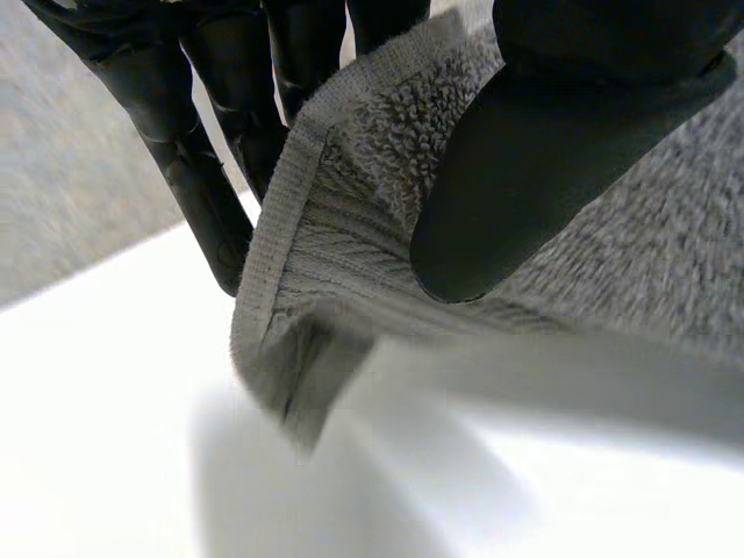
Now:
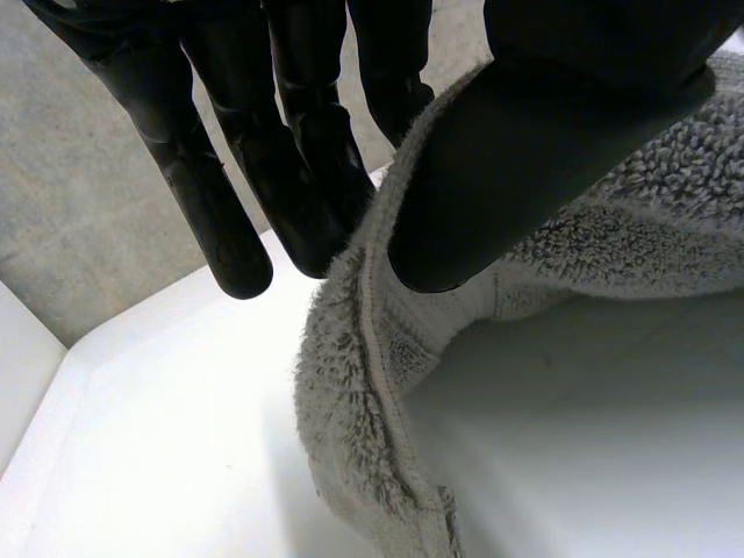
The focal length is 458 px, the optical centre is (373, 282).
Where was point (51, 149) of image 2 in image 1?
out of view
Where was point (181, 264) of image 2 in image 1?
[22, 279]
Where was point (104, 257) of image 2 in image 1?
out of view
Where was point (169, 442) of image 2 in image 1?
out of view
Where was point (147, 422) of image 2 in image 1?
out of view
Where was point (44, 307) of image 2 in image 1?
out of view
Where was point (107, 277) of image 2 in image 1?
out of view
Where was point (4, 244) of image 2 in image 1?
out of view
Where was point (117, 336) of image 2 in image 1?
out of view
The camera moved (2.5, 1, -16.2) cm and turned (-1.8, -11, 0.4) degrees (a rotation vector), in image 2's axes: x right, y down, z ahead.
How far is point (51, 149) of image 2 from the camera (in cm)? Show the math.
In image 1: out of view, so can't triangulate
Depth by eye ≈ 56.1 cm
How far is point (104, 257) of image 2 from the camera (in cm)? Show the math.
In image 1: out of view, so can't triangulate
Depth by eye ≈ 62.4 cm
